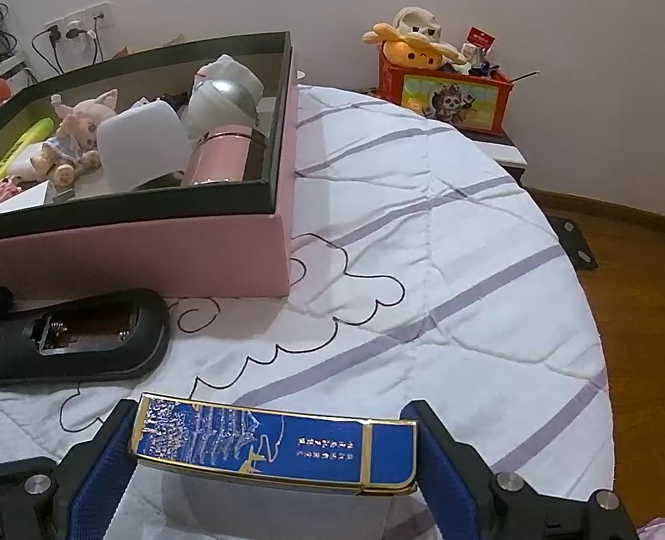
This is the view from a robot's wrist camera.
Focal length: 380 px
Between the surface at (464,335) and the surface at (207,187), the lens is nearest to the surface at (207,187).
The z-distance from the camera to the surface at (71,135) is 8.6 in.
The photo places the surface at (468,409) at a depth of 5.2 in.
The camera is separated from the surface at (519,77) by 40.5 in.
